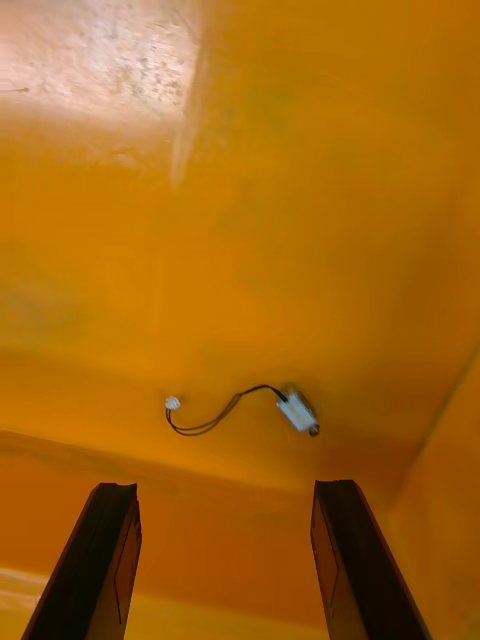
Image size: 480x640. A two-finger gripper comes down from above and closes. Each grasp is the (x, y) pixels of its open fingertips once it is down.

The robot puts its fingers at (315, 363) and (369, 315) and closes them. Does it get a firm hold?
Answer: No

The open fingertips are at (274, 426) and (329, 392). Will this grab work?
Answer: Yes

